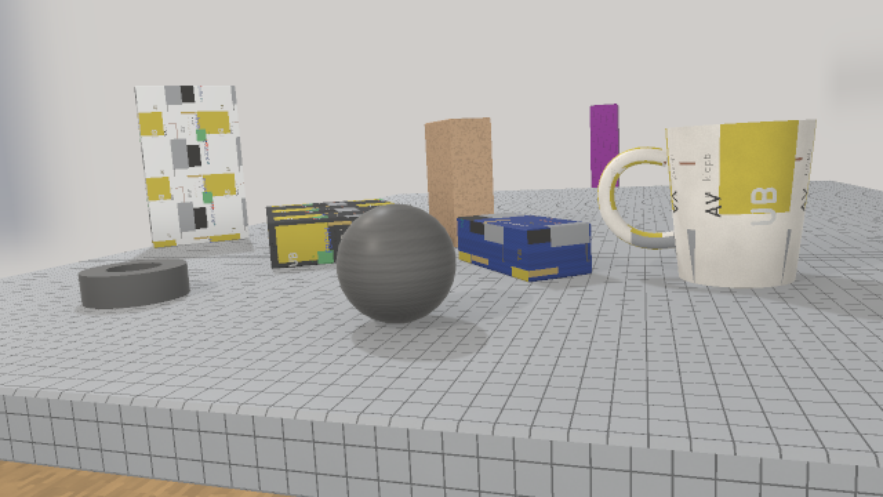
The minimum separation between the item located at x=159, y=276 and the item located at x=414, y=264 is 0.13 meters.
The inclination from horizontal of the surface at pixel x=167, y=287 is 90°.
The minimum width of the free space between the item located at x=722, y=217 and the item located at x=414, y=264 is 0.12 meters.
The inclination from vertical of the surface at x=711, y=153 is 5°.
